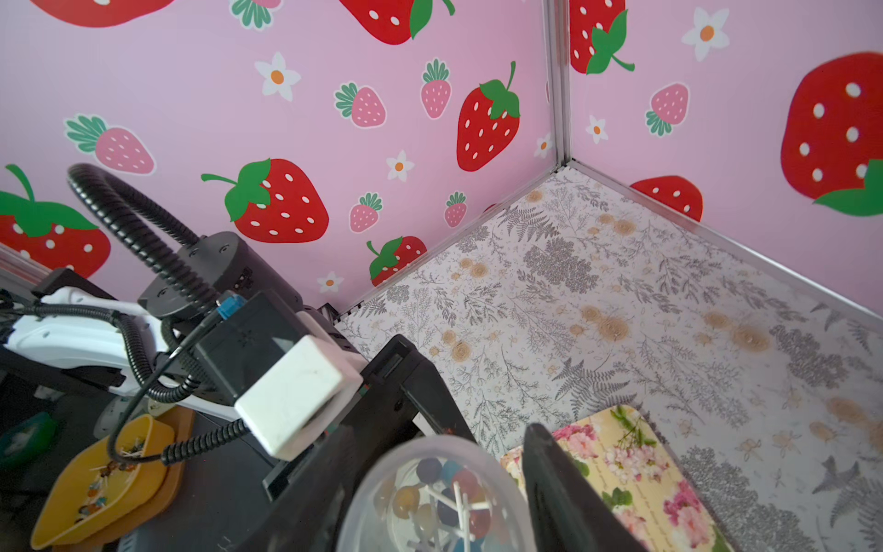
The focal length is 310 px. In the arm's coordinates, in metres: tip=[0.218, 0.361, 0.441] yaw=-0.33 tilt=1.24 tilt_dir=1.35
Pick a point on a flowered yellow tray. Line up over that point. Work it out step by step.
Flowered yellow tray: at (627, 466)
Going straight down, the gripper lands at: (541, 551)
Offset right in the image: about 0.128 m
Offset up in the image: about 0.078 m
Image right, in the arm's axes = (cos(yaw), sin(yaw)) = (cos(-0.33), sin(-0.33)) = (0.946, -0.324)
Image up, in the arm's axes = (-sin(yaw), cos(yaw)) = (0.324, 0.946)
Move = offset right * image right + offset up * image up = 0.128 * (0.946, -0.324) + 0.078 * (0.324, 0.946) = (0.146, 0.032) m
New position = tip + move = (0.218, 0.361) + (0.146, 0.032) = (0.364, 0.393) m
Length of the move = sqrt(0.146^2 + 0.032^2) = 0.149 m
Lined up before moving (within 0.02 m)? 0.149 >= 0.02, so no
